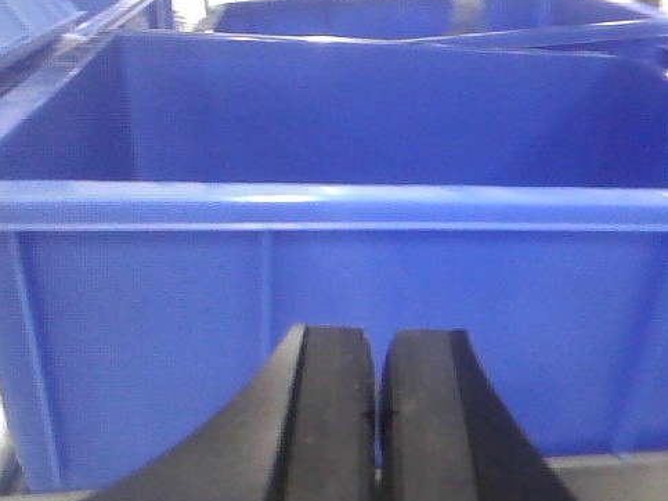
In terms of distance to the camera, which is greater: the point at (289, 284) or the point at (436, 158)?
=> Looks like the point at (436, 158).
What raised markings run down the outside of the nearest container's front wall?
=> Narrow vertical ridges run down it below the rim.
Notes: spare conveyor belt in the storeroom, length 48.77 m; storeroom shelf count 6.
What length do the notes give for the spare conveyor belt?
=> 48.77 m
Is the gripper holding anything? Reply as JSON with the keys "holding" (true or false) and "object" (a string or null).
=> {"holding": false, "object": null}
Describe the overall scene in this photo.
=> A big blue plastic bin with a thick rim fills most of the view, and more blue containers sit behind it. Two dark gripper fingers reach in from the bottom edge. The picture is a bit blurry, and the bin rests on a pale surface.
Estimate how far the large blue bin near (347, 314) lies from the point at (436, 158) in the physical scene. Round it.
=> Straight line: 35 centimeters.
